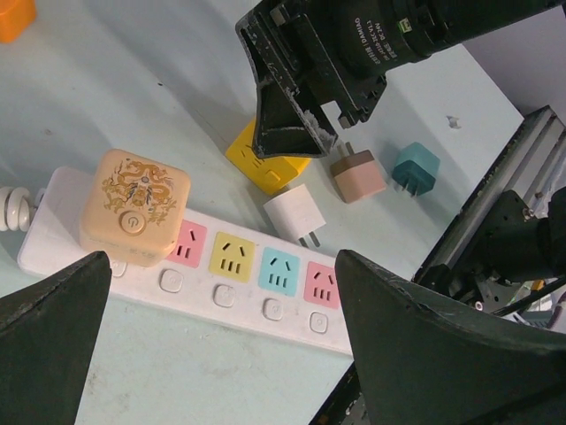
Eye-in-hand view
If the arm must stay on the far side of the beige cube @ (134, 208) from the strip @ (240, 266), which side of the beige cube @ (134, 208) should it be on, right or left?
left
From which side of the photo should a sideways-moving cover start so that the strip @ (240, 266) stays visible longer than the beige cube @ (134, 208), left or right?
left
